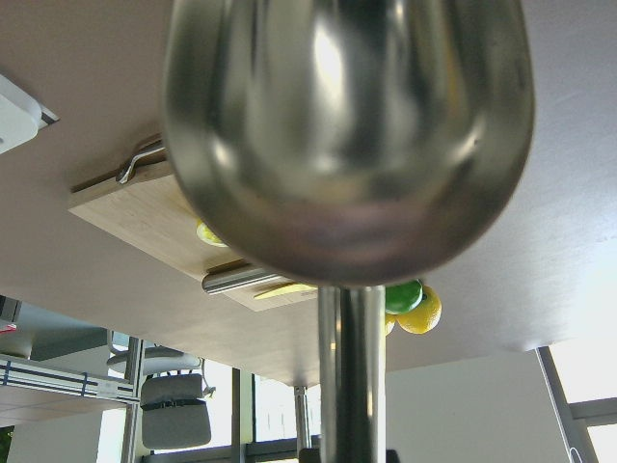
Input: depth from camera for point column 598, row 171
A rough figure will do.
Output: around 17 inches
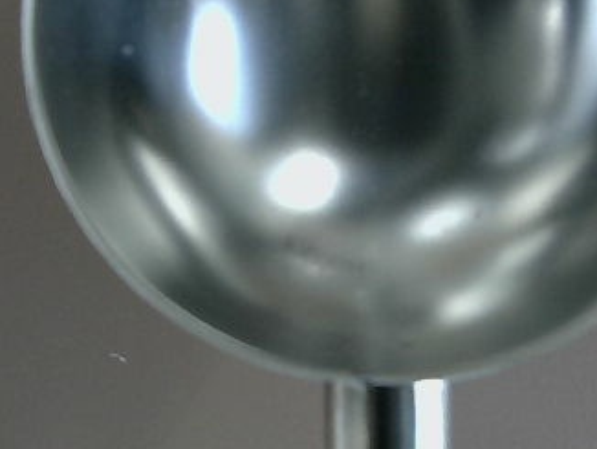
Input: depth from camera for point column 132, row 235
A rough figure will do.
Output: around 4 inches
